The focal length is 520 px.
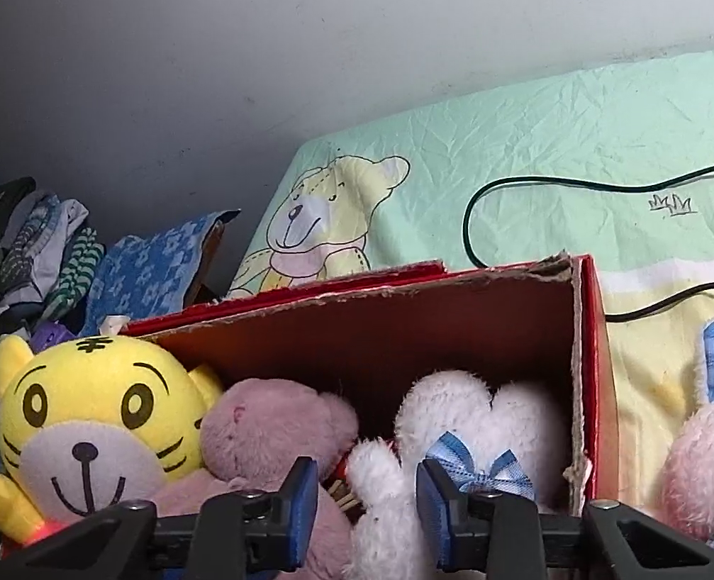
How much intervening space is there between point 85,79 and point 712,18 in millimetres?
709

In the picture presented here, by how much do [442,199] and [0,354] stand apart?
0.334 m

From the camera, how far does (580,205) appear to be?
342 millimetres

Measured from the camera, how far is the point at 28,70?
58.7 centimetres

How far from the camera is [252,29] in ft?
1.644

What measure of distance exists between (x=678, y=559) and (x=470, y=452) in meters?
0.117

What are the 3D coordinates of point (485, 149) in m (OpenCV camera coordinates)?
(0.108, -0.120, 0.432)

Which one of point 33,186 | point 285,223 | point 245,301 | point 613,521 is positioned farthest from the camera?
point 33,186

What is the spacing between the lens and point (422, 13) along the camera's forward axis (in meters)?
0.449

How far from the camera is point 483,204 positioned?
39.1 centimetres

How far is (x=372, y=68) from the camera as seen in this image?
1.678ft

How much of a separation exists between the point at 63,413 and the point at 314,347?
4.91 inches

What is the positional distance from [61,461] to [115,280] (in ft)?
1.691

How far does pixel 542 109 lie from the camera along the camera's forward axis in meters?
0.429

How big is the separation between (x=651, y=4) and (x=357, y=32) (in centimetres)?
28.1

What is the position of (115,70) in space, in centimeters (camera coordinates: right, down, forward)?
(-29.8, -27.9, 57.3)

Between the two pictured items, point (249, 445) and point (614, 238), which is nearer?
point (249, 445)

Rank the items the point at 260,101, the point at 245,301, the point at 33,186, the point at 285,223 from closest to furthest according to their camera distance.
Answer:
the point at 245,301, the point at 285,223, the point at 260,101, the point at 33,186

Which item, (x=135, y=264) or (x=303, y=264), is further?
(x=135, y=264)

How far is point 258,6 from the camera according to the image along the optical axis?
476 millimetres

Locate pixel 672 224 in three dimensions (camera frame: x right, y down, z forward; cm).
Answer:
(20.0, -4.6, 29.4)

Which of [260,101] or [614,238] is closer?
[614,238]

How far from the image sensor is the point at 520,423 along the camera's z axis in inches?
7.29
